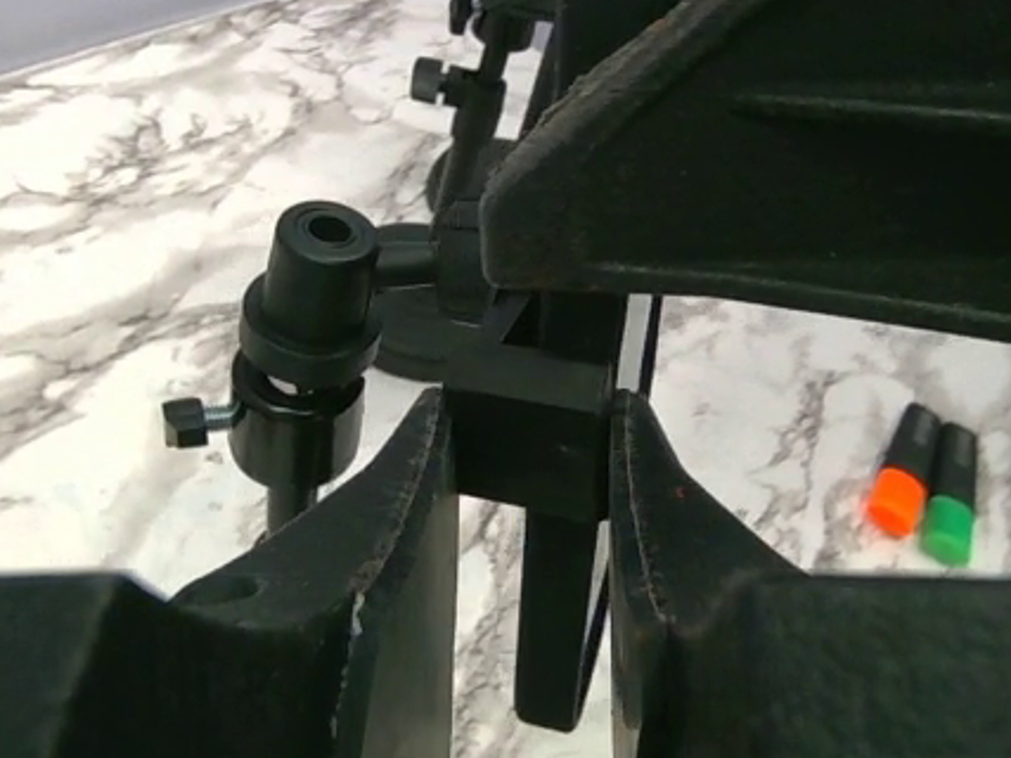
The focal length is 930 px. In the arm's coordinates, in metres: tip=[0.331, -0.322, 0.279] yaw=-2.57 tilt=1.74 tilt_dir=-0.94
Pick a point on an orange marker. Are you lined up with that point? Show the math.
Orange marker: at (896, 503)
Going straight down, the gripper lands at: (538, 413)
Error right in the picture ≈ 0.259 m
Error up in the picture ≈ 0.215 m (measured in the arm's xy plane; from this camera angle, the point appears below the landing spot)
Picture right, in the arm's axes = (cos(yaw), sin(yaw)) = (cos(-2.57), sin(-2.57)) = (-0.841, -0.541)
Picture up, in the arm's axes = (-sin(yaw), cos(yaw)) = (0.541, -0.841)
Move = error right × picture right + error up × picture up = 0.259 × (-0.841, -0.541) + 0.215 × (0.541, -0.841) = (-0.102, -0.321) m
New position = tip + move = (0.331, -0.322) + (-0.102, -0.321) = (0.229, -0.643) m
Distance to move = √((-0.102)² + (-0.321)²) = 0.337 m
Lined up (within 0.02 m)? 0.337 ≥ 0.02, so no
